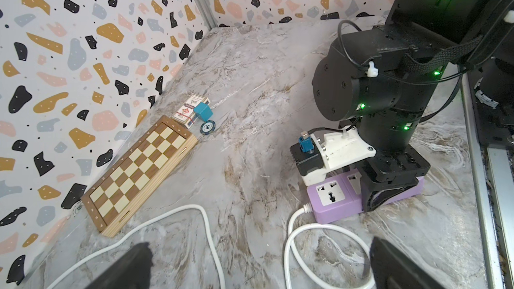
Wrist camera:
The remaining forward travel before the fingers are even with the power strip located at column 335, row 195 is 18.3 centimetres.
The lateral shift required before the jaws line up with the power strip located at column 335, row 195 is 10.6 centimetres to the right.
